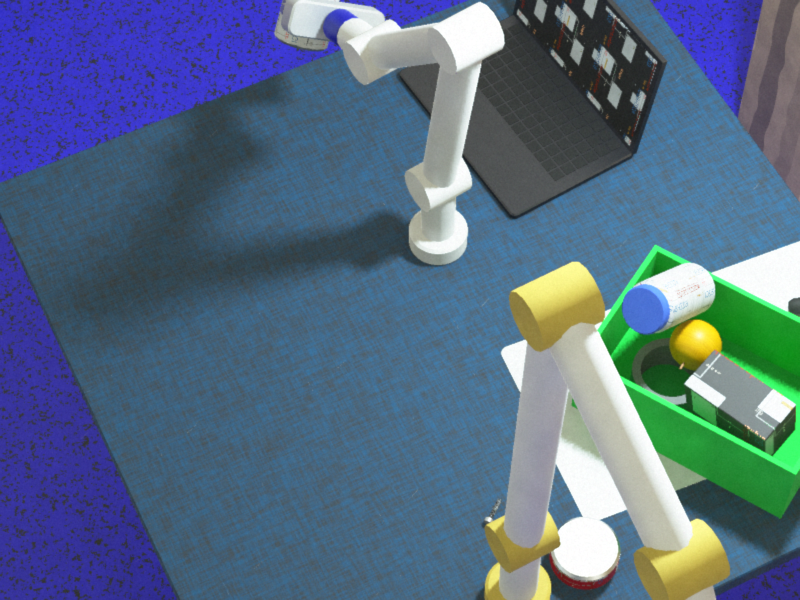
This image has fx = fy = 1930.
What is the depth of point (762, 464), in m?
2.325
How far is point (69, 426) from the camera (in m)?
3.264
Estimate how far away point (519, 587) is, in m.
2.268
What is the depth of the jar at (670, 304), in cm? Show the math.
True size ≈ 6.4 cm
Edges: (657, 275), (679, 322)
Size in pixels = √((679 − 657)² + (322 − 275)²) = 52 px
Distance = focal length × true size / size in pixels = 1930 × 6.4 / 52 = 237.5 cm
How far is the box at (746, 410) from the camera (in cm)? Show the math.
True size ≈ 13.9 cm
Edges: (693, 374), (787, 438)
Size in pixels = √((787 − 693)² + (438 − 374)²) = 114 px
Distance = focal length × true size / size in pixels = 1930 × 13.9 / 114 = 235.3 cm
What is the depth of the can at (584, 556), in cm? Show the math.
True size ≈ 8.8 cm
Edges: (575, 587), (596, 519)
Size in pixels = √((596 − 575)² + (587 − 519)²) = 71 px
Distance = focal length × true size / size in pixels = 1930 × 8.8 / 71 = 239.2 cm
